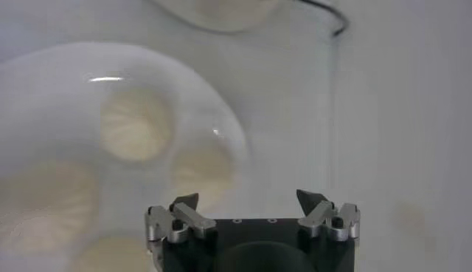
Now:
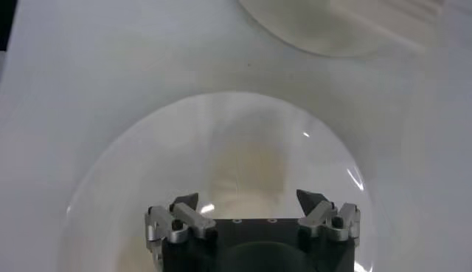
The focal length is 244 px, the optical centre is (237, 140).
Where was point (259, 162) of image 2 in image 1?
[149, 111]
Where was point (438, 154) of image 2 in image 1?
[297, 115]
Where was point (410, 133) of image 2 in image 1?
[276, 98]
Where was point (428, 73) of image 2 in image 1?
[287, 55]
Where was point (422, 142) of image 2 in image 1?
[286, 106]
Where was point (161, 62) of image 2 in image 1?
[44, 12]
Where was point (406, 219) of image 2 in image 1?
[277, 165]
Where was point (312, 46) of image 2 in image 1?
[194, 21]
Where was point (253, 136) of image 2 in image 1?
[142, 87]
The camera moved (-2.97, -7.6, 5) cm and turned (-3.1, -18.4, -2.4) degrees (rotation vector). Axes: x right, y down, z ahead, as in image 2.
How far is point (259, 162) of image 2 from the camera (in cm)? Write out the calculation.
Match in image 1: (149, 111)
Lens distortion: small
Without the rotation = (149, 111) rotated by (3.1, 18.4, 2.4) degrees = (232, 98)
Parallax in y = 98 - 162 = -64 px
Pixels from centre = 98 - 140 = -42 px
Depth = (focal length * move down - pixels from centre * move ahead) / parallax = (244 * (-7.6) - (-42) * 5) / (-64) = (-1854.4 - (-210)) / (-64) = -1644.4 / (-64) = 25.7 cm
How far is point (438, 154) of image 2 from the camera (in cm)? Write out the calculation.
Match in image 1: (297, 115)
Lens distortion: small
Without the rotation = (297, 115) rotated by (3.1, 18.4, 2.4) degrees = (393, 101)
Parallax in y = 101 - 154 = -53 px
Pixels from centre = 101 - 140 = -39 px
Depth = (focal length * move down - pixels from centre * move ahead) / parallax = (244 * (-7.6) - (-39) * 5) / (-53) = (-1854.4 - (-195)) / (-53) = -1659.4 / (-53) = 31.3 cm
